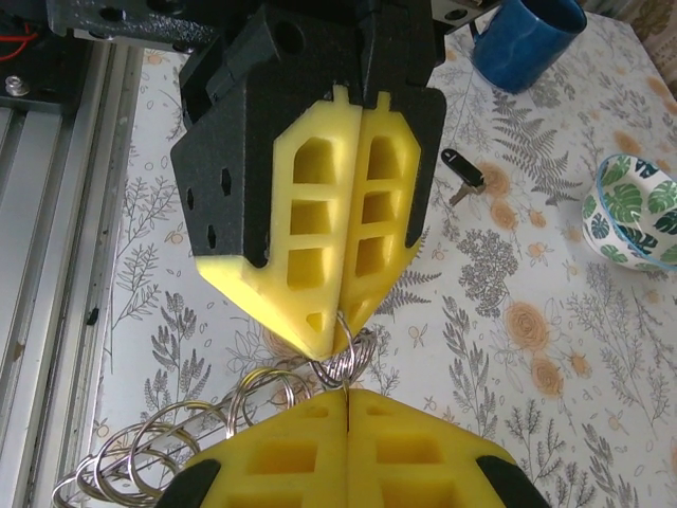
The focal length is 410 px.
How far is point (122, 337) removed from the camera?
24.5cm

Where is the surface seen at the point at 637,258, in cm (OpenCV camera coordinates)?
(25.3, 0.4, 34.9)

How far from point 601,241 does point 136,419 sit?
1.283 ft

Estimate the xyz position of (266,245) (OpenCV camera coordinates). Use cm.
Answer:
(-1.5, -0.2, 8.3)

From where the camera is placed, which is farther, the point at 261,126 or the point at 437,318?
the point at 437,318

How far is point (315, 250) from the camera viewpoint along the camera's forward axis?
9.4 cm

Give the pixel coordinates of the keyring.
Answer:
(344, 360)

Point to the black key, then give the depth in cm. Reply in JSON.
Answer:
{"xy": [462, 166], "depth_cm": 39.2}

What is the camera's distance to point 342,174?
87 mm

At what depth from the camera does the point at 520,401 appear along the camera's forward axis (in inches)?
12.03

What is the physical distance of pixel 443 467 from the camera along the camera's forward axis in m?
0.06

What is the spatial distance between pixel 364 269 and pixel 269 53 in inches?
2.15

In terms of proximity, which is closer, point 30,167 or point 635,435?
point 30,167

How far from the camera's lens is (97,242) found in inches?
10.48

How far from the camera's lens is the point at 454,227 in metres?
0.36

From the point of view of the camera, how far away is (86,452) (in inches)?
8.47

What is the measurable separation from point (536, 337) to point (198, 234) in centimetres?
31.3

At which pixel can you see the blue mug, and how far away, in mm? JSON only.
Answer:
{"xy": [524, 38], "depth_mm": 415}

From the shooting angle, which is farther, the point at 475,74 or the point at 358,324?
the point at 475,74

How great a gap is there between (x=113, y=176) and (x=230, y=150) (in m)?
0.26
